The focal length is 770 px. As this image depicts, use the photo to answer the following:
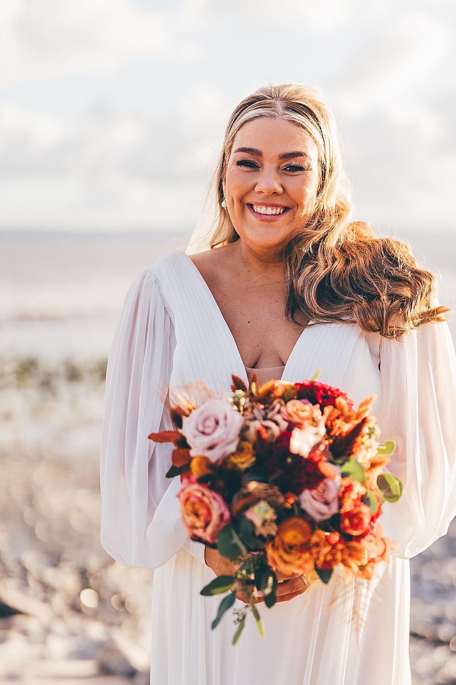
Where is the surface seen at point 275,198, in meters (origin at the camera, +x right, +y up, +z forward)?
(0.17, 0.51, 2.74)

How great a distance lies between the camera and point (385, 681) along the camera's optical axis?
2527mm

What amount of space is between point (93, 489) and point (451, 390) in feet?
21.2

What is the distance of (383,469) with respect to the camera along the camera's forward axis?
2.45 metres

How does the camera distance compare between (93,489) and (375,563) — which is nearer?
(375,563)

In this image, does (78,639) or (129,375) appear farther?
(78,639)

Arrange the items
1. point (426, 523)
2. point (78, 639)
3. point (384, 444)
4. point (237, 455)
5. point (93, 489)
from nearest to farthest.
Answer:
point (237, 455), point (384, 444), point (426, 523), point (78, 639), point (93, 489)

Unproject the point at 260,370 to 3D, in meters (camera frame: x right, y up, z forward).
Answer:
(0.12, -0.10, 2.73)

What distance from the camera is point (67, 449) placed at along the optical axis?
10167mm

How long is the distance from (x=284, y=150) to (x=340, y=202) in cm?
37

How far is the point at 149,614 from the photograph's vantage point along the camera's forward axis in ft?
19.0

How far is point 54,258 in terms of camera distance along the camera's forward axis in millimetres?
33921

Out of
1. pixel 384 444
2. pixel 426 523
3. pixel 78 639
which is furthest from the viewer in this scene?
pixel 78 639

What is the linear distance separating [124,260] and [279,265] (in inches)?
1215

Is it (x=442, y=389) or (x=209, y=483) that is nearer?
(x=209, y=483)

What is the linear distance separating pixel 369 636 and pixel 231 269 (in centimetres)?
143

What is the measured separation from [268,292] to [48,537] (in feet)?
16.4

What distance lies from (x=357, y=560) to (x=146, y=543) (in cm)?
94

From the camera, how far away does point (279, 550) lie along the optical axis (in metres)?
1.82

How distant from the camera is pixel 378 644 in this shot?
8.33 feet

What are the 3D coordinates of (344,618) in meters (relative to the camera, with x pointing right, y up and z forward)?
(0.37, -0.88, 2.44)

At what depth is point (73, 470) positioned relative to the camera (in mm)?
9312

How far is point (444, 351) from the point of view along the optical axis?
2710 mm
